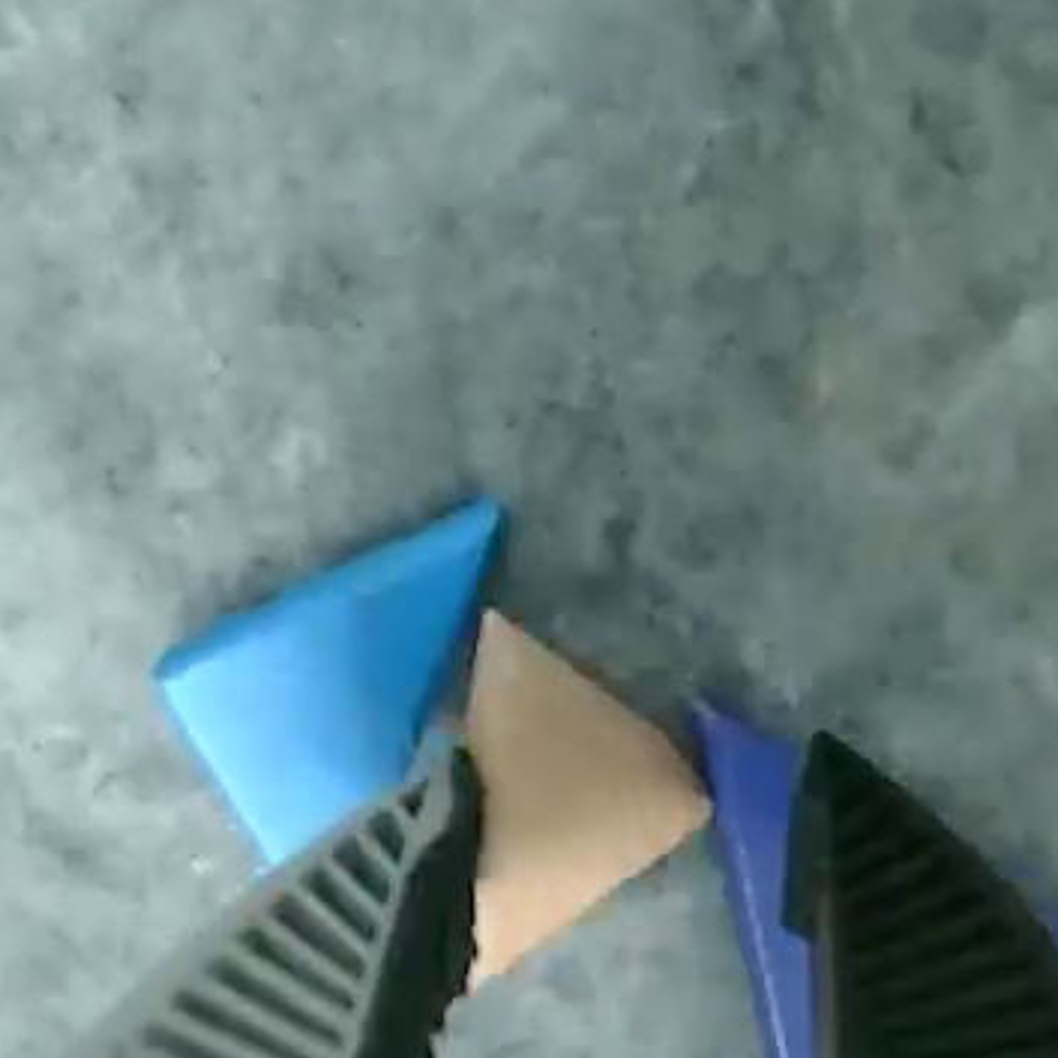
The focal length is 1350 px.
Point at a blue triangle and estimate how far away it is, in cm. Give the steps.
Pixel: (304, 696)
Edges: (208, 765), (475, 616)
Size in the image = sqrt((475 - 208)^2 + (765 - 616)^2) = 306 px
Actual size ≈ 2.7 cm
Distance from the camera = focal length * actual size / size in the image = 1350 * 2.7 / 306 = 11.9 cm
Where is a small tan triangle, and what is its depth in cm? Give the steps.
Pixel: (591, 795)
Edges: (485, 797), (704, 791)
Size in the image = sqrt((704 - 485)^2 + (797 - 791)^2) = 219 px
Actual size ≈ 2.0 cm
Distance from the camera = focal length * actual size / size in the image = 1350 * 2.0 / 219 = 12.3 cm
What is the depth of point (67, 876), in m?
0.133
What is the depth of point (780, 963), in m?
0.128
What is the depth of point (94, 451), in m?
0.120
